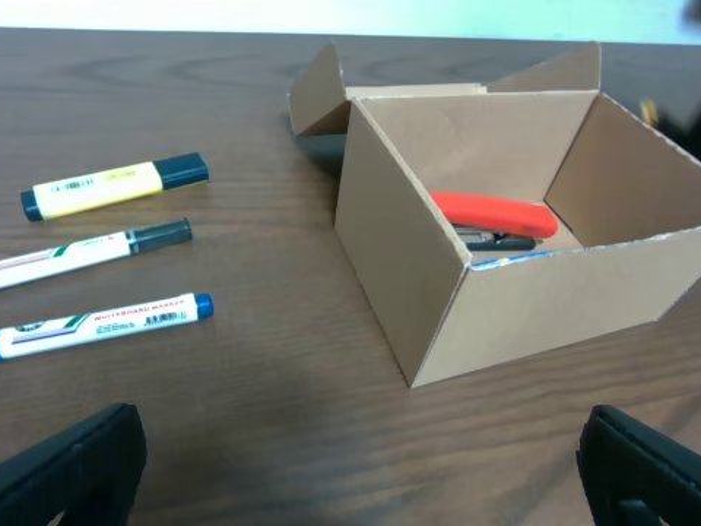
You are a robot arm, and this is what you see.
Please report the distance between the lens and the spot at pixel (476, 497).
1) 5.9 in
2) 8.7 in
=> 2
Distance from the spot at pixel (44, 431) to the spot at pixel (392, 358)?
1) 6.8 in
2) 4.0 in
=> 1
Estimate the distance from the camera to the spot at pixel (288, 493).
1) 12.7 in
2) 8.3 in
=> 2
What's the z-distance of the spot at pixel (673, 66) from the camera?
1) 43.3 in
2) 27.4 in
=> 2
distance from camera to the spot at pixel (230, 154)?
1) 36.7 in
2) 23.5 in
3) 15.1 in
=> 3
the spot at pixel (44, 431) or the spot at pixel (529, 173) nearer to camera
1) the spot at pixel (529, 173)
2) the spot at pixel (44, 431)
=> 2
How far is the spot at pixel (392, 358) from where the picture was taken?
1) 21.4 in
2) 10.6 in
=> 2
